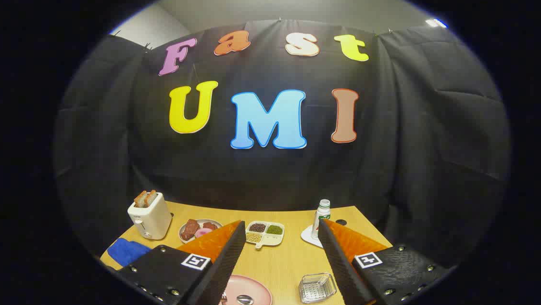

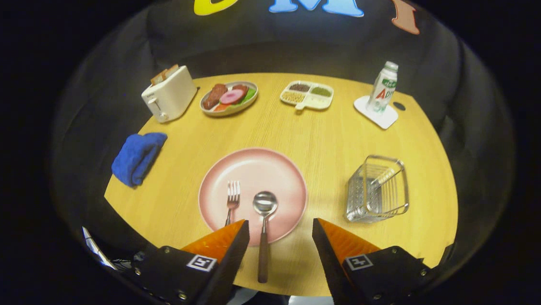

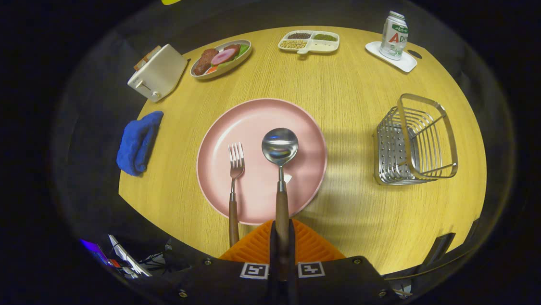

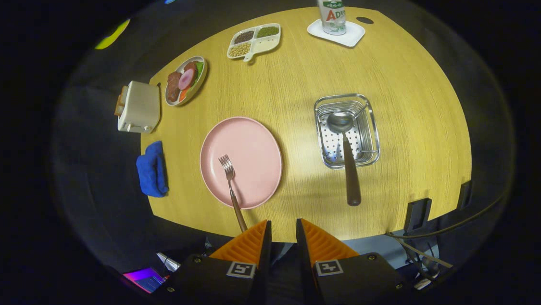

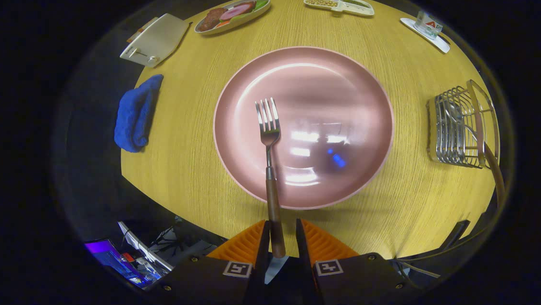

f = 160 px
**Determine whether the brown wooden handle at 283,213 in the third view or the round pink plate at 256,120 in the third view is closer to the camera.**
the brown wooden handle

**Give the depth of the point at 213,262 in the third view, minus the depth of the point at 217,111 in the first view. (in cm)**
-58.6 centimetres

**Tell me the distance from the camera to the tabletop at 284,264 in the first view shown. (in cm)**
36.6 centimetres

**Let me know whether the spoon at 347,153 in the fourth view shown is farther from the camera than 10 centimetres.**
yes

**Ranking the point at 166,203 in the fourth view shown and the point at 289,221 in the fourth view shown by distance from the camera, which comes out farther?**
the point at 166,203 in the fourth view shown

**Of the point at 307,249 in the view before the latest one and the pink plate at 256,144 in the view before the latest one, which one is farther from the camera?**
the pink plate at 256,144 in the view before the latest one

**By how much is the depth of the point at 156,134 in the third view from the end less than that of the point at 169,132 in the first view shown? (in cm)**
31.0 centimetres

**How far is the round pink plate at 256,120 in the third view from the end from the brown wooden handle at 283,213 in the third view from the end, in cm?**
18.2 centimetres

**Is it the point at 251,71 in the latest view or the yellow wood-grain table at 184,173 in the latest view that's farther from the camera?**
the yellow wood-grain table at 184,173 in the latest view

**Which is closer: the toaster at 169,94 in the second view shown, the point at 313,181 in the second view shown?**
the point at 313,181 in the second view shown

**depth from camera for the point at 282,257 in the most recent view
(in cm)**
12.5 centimetres

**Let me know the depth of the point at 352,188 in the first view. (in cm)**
69.8 centimetres

